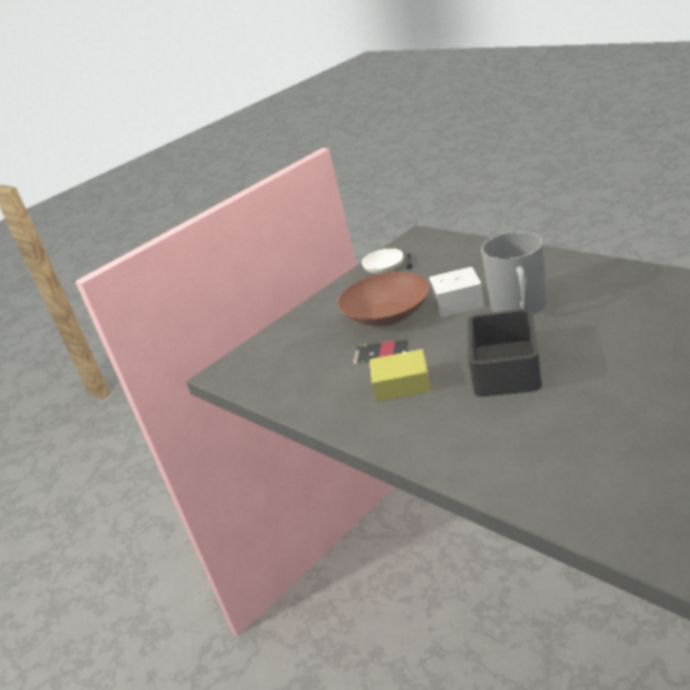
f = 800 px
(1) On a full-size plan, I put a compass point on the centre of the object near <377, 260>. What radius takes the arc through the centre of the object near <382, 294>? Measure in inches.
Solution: 8
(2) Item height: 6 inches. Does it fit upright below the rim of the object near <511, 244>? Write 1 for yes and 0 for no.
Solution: 0
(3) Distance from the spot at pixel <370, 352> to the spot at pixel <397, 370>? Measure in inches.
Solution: 5
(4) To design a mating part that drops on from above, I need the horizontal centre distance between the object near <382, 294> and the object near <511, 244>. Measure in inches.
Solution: 9
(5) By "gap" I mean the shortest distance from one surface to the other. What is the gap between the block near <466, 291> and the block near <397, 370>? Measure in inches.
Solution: 6
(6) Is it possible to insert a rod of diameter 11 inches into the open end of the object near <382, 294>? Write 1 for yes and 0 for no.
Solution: 0
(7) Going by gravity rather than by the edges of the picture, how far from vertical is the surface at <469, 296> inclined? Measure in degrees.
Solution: 0
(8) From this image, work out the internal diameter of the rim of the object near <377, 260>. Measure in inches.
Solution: 3
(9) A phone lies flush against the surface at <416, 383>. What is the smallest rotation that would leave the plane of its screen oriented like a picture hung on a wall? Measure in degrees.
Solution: 0
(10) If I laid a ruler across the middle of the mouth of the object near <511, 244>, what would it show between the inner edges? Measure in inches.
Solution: 4
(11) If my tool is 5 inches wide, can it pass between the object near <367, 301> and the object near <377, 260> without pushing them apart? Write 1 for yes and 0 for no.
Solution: 0
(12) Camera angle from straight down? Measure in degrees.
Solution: 59
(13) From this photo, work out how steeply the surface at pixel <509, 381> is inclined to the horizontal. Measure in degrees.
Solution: 90
